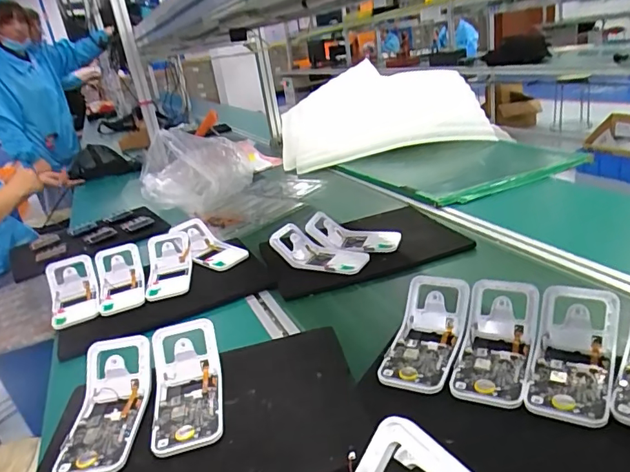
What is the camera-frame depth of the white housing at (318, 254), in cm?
86.7
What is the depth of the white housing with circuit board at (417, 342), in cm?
59.1
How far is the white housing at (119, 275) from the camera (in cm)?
86.1
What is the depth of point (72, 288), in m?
0.821
